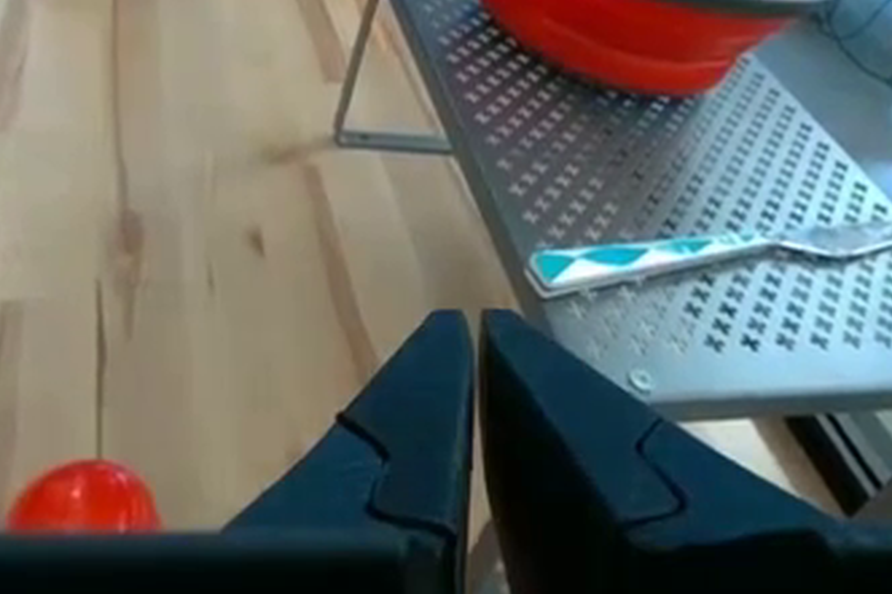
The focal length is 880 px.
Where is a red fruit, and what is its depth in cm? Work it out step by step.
Position in the image: (87, 495)
Endpoints: (20, 495), (151, 495)
Apparent size = 151 - 20 = 131 px
True size ≈ 4.5 cm
Depth = focal length × true size / apparent size = 880 × 4.5 / 131 = 30.2 cm
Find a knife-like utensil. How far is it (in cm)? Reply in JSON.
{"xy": [565, 270], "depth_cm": 30.0}
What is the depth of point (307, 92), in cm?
61.2
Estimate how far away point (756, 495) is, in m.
0.063
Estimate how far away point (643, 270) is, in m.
0.316
